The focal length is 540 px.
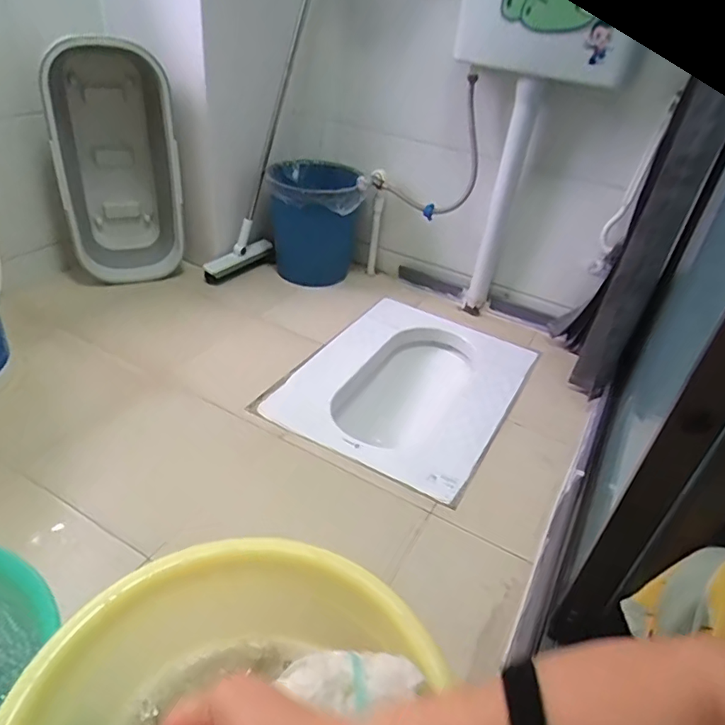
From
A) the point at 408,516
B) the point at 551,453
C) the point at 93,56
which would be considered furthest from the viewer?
the point at 93,56

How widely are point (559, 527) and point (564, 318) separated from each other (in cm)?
63.6

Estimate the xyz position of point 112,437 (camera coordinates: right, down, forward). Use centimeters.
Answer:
(-44.0, 13.2, 94.3)

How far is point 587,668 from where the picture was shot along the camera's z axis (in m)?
0.301

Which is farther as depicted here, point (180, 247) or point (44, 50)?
point (180, 247)

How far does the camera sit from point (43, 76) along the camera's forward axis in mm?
1070

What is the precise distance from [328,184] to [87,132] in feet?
1.938

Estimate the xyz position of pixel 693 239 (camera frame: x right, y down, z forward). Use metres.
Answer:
(0.671, -0.249, 1.088)

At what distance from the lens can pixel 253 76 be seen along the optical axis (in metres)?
1.268

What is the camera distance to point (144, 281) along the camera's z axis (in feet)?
4.537

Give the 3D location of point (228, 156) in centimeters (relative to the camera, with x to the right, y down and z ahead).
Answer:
(-32.2, -49.6, 129.1)

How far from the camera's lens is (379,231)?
4.763 ft

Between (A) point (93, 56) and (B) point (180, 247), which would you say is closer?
(A) point (93, 56)

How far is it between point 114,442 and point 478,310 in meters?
0.927

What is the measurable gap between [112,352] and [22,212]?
417 mm

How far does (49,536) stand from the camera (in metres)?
0.775

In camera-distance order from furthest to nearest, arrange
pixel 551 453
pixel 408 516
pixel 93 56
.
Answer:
pixel 93 56, pixel 551 453, pixel 408 516

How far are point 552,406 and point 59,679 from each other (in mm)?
939

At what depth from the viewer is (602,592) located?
2.092ft

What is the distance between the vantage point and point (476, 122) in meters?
1.078

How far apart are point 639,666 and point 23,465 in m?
0.901

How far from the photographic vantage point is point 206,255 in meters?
1.441
